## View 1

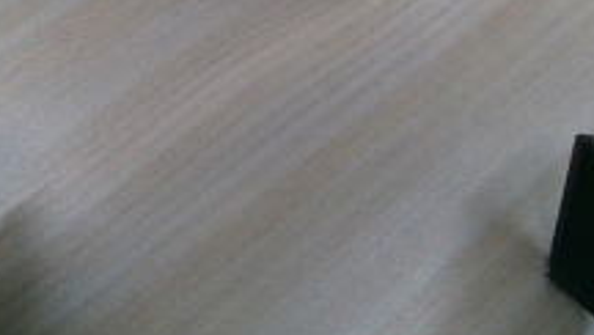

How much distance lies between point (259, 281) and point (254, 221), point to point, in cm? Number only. 1.0
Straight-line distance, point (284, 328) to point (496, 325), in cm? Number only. 3.5
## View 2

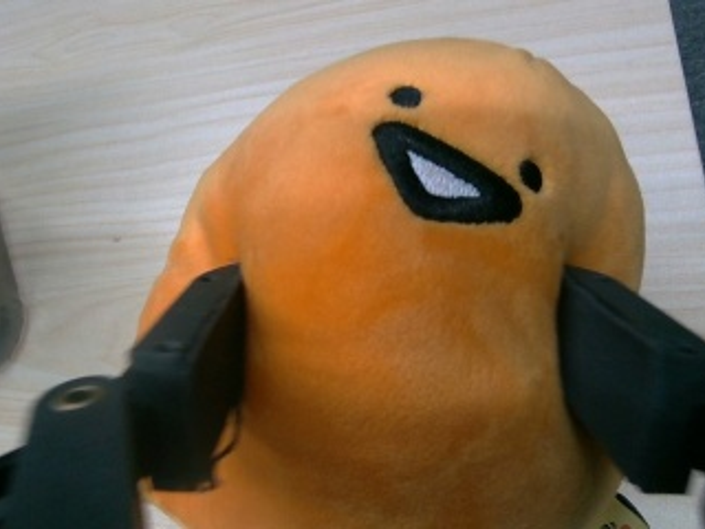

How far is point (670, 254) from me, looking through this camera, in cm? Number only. 16.4
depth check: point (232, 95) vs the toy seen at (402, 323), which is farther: point (232, 95)
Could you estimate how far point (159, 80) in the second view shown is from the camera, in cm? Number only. 26.4
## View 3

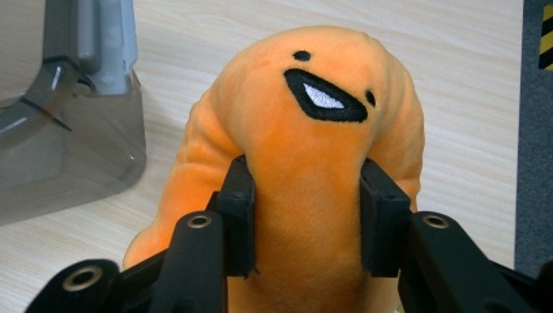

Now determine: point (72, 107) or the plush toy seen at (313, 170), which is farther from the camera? point (72, 107)
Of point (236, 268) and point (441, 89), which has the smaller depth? point (236, 268)
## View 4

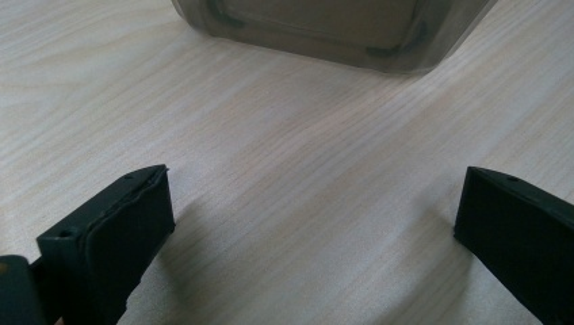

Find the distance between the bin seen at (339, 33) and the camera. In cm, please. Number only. 13.9
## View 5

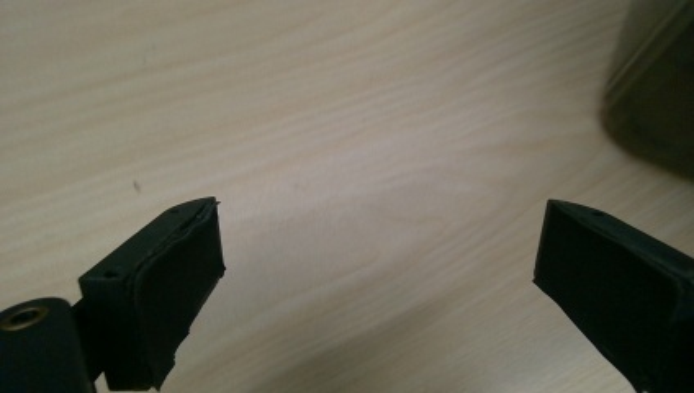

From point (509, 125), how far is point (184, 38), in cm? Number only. 18.3
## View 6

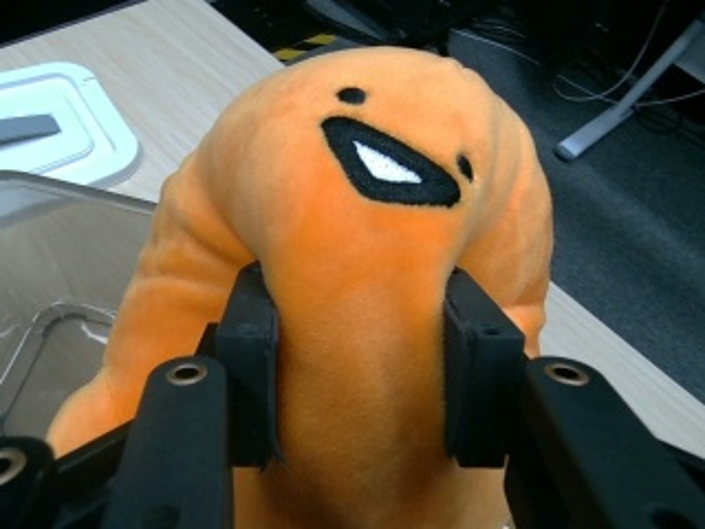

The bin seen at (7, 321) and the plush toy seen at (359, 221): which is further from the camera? bin
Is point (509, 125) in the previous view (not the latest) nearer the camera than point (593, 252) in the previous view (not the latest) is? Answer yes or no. No
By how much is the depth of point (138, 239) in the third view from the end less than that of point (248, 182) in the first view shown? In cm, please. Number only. 3.7
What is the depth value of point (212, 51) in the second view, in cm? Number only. 26.0
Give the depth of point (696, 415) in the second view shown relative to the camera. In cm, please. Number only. 6.2
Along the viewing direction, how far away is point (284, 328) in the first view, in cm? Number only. 9.9
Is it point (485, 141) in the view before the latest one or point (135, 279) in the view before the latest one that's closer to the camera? point (135, 279) in the view before the latest one
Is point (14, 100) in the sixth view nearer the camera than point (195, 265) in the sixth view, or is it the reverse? point (195, 265) in the sixth view
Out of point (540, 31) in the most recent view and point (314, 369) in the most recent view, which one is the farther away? point (540, 31) in the most recent view
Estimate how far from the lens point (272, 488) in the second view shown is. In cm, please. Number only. 7.9
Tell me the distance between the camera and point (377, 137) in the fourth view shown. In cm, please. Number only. 11.7
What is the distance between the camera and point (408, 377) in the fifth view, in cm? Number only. 12.8
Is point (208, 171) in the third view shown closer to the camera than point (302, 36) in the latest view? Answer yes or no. Yes
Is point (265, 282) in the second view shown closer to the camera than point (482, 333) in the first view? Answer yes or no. Yes
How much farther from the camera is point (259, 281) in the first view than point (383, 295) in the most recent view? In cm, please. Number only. 2.2
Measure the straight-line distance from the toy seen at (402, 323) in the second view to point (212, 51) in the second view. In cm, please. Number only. 24.2
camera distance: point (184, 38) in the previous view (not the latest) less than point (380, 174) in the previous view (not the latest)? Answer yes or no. No
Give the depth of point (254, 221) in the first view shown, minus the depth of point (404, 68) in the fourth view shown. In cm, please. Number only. -2.6
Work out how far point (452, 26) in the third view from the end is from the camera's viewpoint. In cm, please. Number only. 14.1
